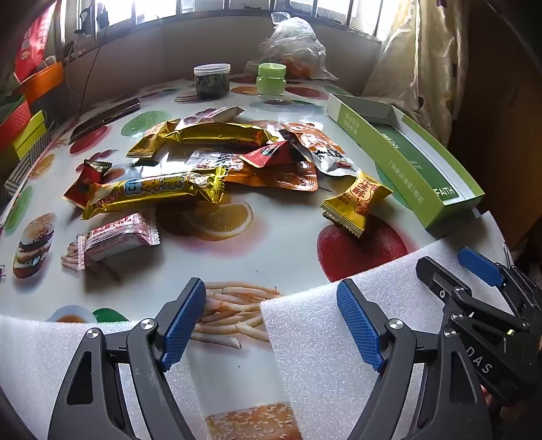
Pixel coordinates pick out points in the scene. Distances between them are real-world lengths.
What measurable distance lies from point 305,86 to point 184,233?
0.464 metres

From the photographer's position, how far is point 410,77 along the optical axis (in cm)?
47.6

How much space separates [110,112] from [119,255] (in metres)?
0.357

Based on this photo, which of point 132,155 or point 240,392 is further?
point 132,155

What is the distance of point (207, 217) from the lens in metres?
0.153

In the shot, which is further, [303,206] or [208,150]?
[208,150]

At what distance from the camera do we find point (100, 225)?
13.8 centimetres

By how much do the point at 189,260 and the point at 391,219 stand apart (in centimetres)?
17.1

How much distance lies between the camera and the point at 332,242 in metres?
0.149

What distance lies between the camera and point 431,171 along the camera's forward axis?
0.749 feet

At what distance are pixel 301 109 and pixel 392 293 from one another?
0.988 feet

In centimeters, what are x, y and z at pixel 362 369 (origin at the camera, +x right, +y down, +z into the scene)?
(5.4, 8.2, 9.1)

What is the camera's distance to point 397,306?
11.4 cm

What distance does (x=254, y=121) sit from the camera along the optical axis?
25.6 centimetres

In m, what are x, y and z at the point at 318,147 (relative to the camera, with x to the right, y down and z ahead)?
(0.053, -0.087, 0.211)

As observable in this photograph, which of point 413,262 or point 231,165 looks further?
point 231,165

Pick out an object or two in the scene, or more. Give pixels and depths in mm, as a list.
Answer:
- long gold bar (152,192): 138 mm
- table (288,257): 138 mm
- snacks (210,159): 184 mm

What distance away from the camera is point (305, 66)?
414 mm
